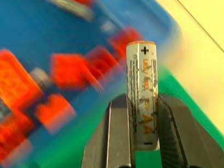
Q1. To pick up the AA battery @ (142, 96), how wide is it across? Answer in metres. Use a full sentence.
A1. Edge to edge, the AA battery @ (142, 96) spans 0.013 metres.

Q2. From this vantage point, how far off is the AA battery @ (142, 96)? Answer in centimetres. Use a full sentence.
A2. The AA battery @ (142, 96) lies at roughly 9.2 centimetres from the camera.

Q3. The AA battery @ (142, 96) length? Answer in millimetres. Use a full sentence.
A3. The actual length of the AA battery @ (142, 96) is close to 48 millimetres.

